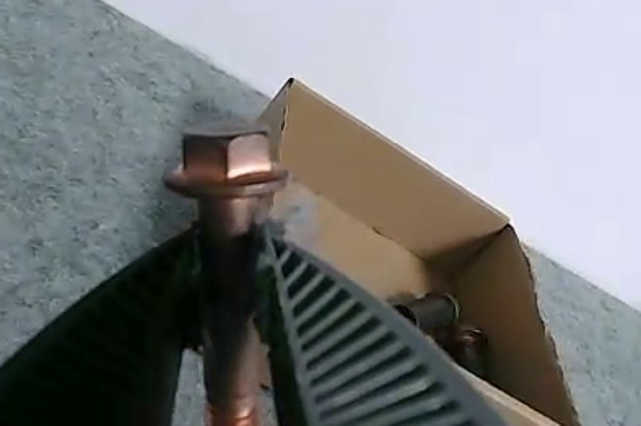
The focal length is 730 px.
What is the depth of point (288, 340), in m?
0.10
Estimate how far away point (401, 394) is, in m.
0.09
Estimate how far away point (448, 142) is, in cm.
48.4
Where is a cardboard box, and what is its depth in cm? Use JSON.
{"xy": [394, 223], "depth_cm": 40.5}
